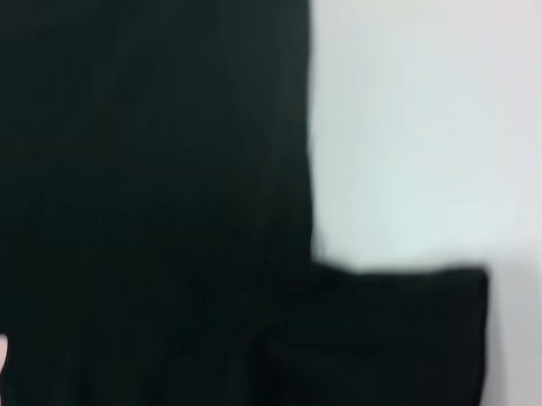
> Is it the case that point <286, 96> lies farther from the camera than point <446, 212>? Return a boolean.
True
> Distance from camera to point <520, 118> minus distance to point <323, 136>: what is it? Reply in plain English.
Estimated -4.2 centimetres.
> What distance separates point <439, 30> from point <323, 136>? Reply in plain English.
Approximately 7.7 centimetres.
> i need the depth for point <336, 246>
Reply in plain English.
It's 27.9 centimetres away.
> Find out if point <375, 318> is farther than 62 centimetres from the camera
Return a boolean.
False
